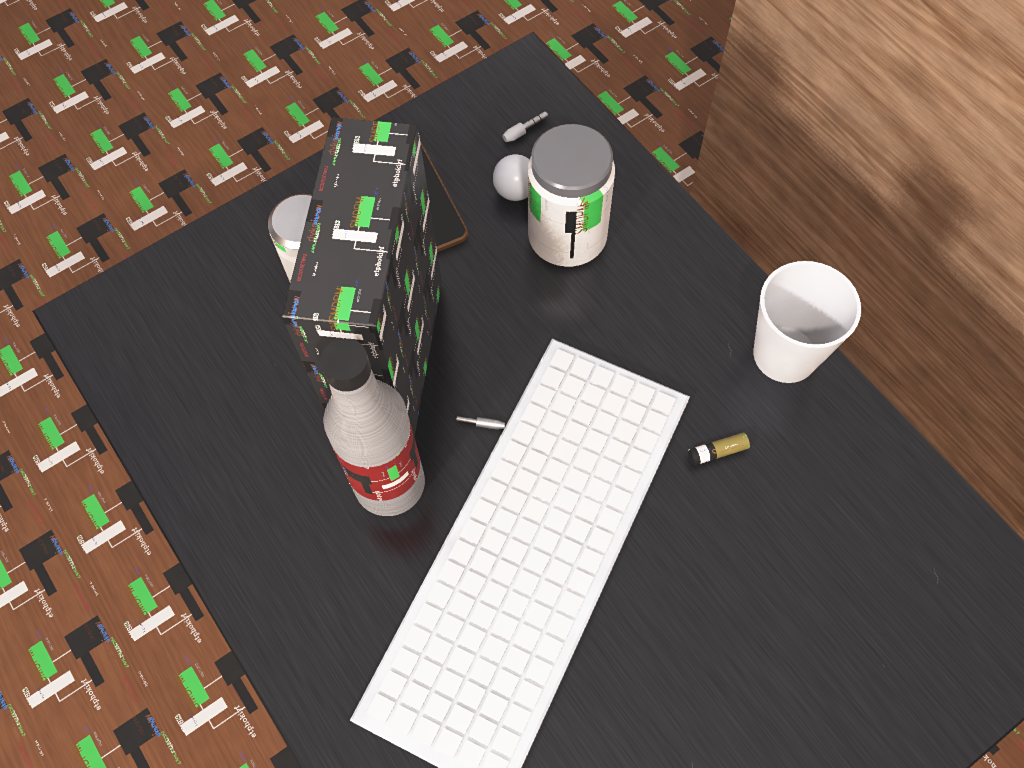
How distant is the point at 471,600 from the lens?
80.0 cm

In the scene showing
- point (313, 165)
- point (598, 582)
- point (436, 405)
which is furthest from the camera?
point (313, 165)

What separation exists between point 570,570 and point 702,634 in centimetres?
11.4

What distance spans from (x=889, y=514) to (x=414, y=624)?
1.302 feet

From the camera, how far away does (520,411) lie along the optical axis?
871 millimetres

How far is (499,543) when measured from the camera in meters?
0.82

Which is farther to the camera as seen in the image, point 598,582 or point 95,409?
point 95,409

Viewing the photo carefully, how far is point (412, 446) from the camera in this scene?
2.540 ft

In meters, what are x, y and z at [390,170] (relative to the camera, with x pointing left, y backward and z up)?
(0.086, -0.724, 0.151)

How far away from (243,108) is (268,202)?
1.11 metres

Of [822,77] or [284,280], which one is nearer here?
[284,280]

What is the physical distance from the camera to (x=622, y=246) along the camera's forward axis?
95.6 cm

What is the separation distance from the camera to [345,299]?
0.68 meters

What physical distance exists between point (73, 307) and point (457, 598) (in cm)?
45.2

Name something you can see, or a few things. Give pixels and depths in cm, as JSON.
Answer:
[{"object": "battery", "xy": [718, 448], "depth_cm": 85.4}, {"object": "ball", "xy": [512, 177], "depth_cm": 94.5}]

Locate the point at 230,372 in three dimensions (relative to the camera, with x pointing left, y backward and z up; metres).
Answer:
(0.249, -0.907, 0.010)

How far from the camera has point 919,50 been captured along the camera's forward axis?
1080mm

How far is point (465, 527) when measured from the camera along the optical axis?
0.82 meters
